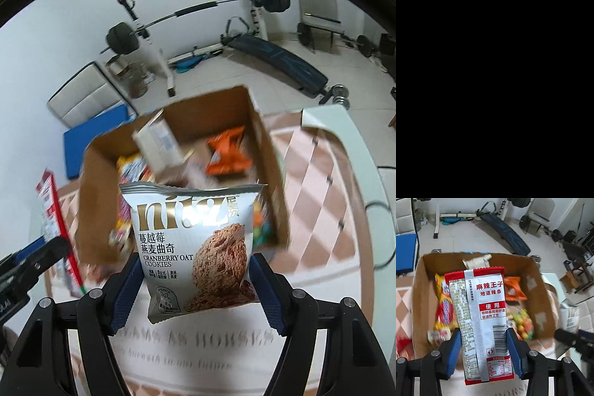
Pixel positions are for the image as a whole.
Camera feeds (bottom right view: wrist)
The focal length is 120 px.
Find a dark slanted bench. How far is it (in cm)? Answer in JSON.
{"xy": [508, 233], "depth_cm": 146.3}
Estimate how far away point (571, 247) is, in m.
2.06
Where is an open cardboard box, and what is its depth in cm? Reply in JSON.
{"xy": [420, 303], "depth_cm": 26.4}
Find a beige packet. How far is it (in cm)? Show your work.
Position in the image: (476, 261)
Endpoints: (465, 266), (488, 260)
Span in the image = √((488 − 465)² + (266 − 260)²) = 24 px
Actual span ≈ 6.4 cm
Depth = focal length × actual span / span in the image = 120 × 6.4 / 24 = 32.0 cm
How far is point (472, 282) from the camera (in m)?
0.12
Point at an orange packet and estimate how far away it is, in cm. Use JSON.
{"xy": [513, 289], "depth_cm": 34.9}
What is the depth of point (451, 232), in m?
1.51
